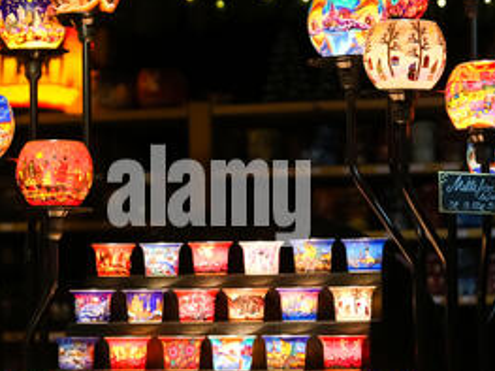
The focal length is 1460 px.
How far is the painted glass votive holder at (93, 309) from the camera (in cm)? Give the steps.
Edges: (73, 305), (111, 305)
Real span: about 12.2 cm
Apparent span = 111 - 73 = 38 px
Depth = focal length * real span / apparent span = 1460 * 12.2 / 38 = 468.7 cm
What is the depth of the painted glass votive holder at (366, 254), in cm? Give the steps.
Edges: (341, 240), (386, 240)
Real span: about 13.9 cm
Apparent span = 386 - 341 = 45 px
Depth = focal length * real span / apparent span = 1460 * 13.9 / 45 = 451.0 cm
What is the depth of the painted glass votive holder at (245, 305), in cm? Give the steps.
Edges: (222, 290), (267, 290)
Real span: about 13.8 cm
Apparent span = 267 - 222 = 45 px
Depth = focal length * real span / apparent span = 1460 * 13.8 / 45 = 447.7 cm
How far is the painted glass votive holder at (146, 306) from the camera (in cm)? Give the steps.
Edges: (125, 306), (164, 306)
Real span: about 12.0 cm
Apparent span = 164 - 125 = 39 px
Depth = focal length * real span / apparent span = 1460 * 12.0 / 39 = 449.2 cm
